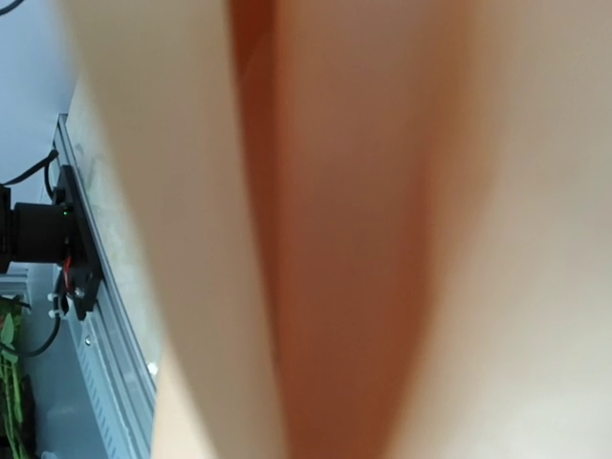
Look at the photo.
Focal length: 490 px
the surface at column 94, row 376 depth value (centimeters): 42.6
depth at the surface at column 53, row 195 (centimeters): 54.1
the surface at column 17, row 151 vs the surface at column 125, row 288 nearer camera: surface at column 125, row 288
